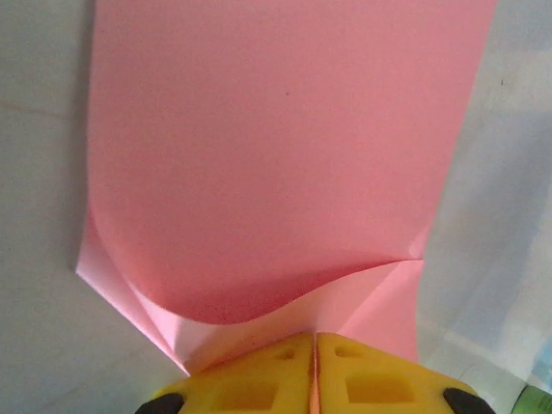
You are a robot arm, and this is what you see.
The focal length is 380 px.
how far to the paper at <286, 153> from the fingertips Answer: approx. 0.050 m
